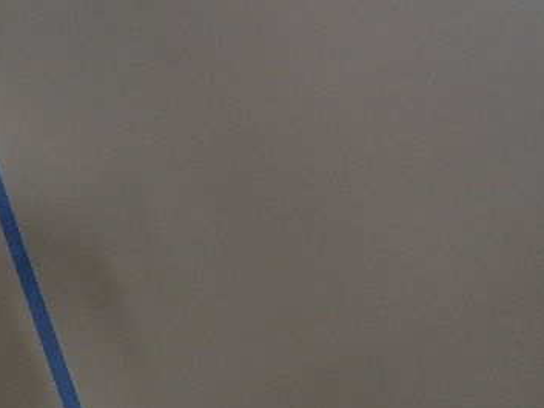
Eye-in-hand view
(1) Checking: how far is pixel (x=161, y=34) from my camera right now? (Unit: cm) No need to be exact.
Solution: 47cm.
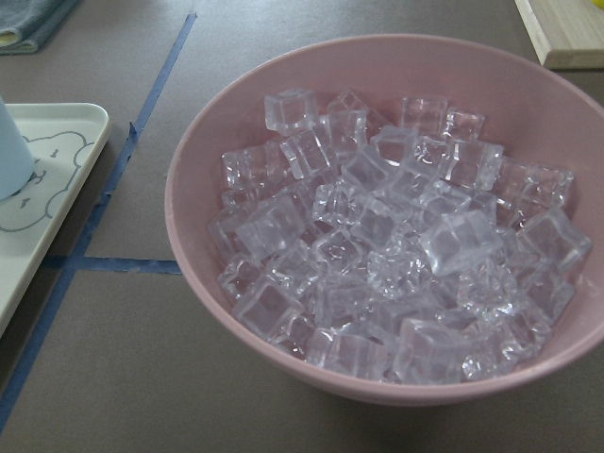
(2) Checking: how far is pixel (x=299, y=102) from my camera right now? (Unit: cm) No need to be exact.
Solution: 25cm.
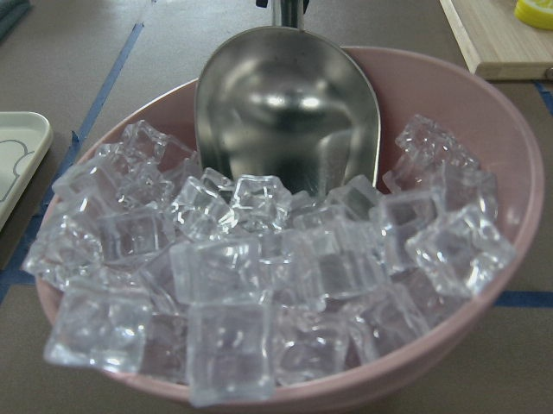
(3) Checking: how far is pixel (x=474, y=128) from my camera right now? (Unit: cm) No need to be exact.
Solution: 20cm.
